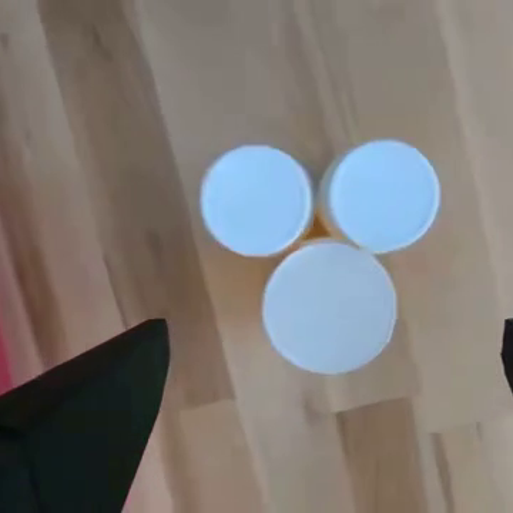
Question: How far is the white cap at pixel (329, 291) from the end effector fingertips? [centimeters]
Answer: Around 4.5 cm to the white cap at pixel (329, 291).

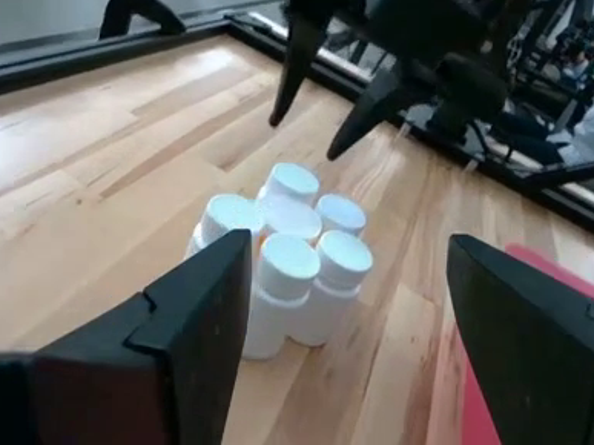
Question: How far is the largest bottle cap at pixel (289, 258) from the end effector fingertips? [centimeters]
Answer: Around 17.2 cm to the largest bottle cap at pixel (289, 258).

